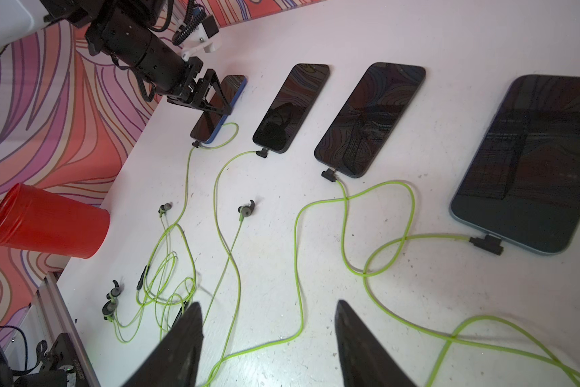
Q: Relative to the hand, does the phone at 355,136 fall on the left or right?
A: Right.
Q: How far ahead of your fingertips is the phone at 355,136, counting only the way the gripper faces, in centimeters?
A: Around 21.7 cm.
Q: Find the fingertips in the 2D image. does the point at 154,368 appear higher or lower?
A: Lower.
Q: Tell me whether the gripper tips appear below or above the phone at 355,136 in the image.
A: Below.
